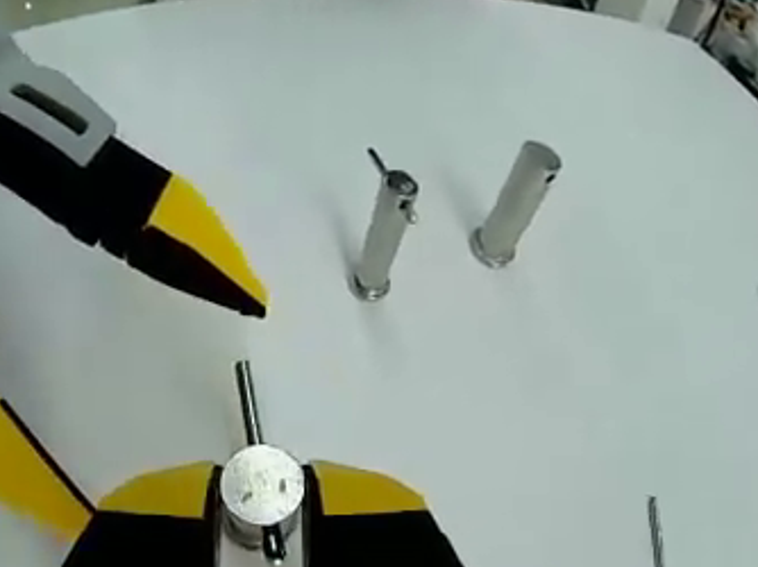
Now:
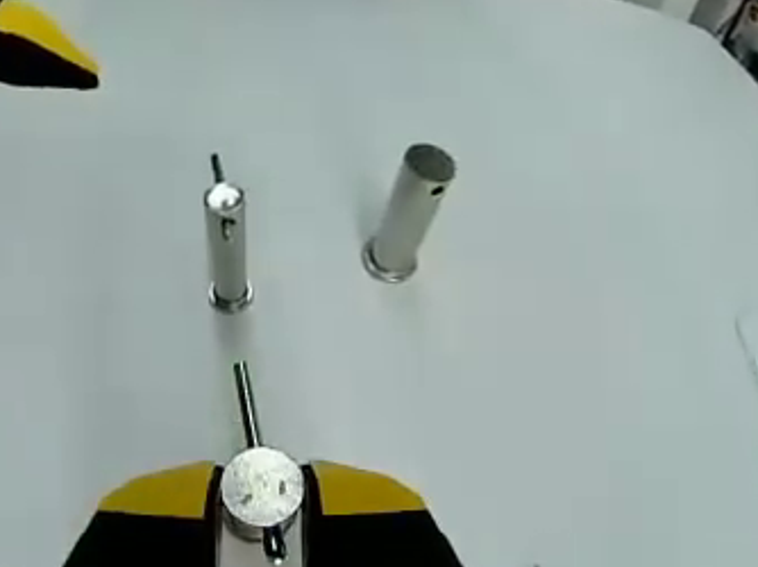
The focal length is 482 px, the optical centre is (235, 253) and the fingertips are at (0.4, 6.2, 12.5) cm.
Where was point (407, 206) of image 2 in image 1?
[518, 194]
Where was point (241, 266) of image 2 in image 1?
[387, 254]
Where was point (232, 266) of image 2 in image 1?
[379, 254]
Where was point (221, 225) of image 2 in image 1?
[391, 206]
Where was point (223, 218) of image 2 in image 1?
[395, 199]
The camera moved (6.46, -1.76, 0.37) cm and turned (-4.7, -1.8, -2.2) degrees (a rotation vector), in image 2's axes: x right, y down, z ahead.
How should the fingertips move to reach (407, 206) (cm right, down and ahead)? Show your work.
Match in image 1: (518, 194)
Lens distortion: too large to triangulate
Depth: about 16.9 cm
Right of the camera: about 6.3 cm
Down from the camera: about -1.7 cm
Offset = (right, down, depth) - fingertips = (6.3, -1.7, 16.9) - (0.4, 6.2, 12.5) = (5.9, -7.9, 4.4) cm
Between the fingers? no
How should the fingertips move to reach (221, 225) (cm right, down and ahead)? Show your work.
Match in image 1: (391, 206)
Lens distortion: small
Corrected for the turn = (391, 206) rotated by (4.7, 1.8, 2.2) degrees = (412, 171)
Shift in x = 412 - 221 = 191 px
Pixels from centre = 412 - 235 = 177 px
Depth = (focal length * move right - pixels from centre * move ahead) / shift = (482 * 6.46 - 177 * 0.37) / 191 = (3113.72 - 65.49) / 191 = 3048.23 / 191 = 16.0 cm
Right of the camera = (x - centre x) * depth / focal length = (221 - 235) * 16.0 / 482 = -0.5 cm
Down from the camera = (y - centre y) * depth / focal length = (225 - 253) * 16.0 / 482 = -0.9 cm
Offset = (right, down, depth) - fingertips = (-0.5, -0.9, 16.0) - (0.4, 6.2, 12.5) = (-0.9, -7.1, 3.5) cm
Between the fingers? no
